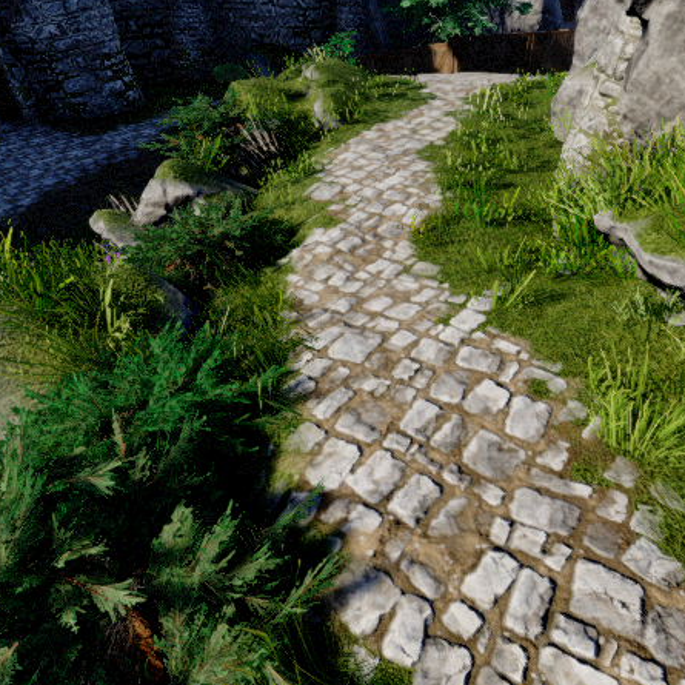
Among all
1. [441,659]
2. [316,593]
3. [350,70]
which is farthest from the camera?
[350,70]

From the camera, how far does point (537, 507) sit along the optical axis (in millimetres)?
3233

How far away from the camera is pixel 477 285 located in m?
5.39

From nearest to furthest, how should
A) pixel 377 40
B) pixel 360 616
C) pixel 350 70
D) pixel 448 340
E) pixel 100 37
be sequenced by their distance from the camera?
pixel 360 616
pixel 448 340
pixel 350 70
pixel 100 37
pixel 377 40

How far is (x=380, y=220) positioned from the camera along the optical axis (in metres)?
6.91

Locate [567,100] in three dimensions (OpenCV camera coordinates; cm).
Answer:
(403, -433, 811)

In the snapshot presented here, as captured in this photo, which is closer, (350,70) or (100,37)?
(350,70)

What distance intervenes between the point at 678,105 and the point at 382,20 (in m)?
20.2

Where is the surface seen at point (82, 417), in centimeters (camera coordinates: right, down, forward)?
(-184, 51, 373)

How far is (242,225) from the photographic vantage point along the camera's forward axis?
21.2 ft

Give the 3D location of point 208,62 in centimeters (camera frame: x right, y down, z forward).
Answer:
(-669, -1419, 2388)

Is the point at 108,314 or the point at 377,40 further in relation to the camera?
the point at 377,40

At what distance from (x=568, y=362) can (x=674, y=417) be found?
967mm

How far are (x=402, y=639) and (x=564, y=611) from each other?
0.85 meters

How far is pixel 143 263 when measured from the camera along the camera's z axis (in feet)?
21.3

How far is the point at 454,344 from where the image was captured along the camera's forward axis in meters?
4.57

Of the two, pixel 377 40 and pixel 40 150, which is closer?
pixel 40 150

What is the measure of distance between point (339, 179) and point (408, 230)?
2022mm

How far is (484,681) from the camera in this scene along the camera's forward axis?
246 centimetres

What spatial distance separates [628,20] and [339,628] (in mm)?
7463

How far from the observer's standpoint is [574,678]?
7.90 ft

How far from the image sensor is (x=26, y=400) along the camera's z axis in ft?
16.5

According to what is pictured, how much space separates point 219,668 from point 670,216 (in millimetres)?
4443
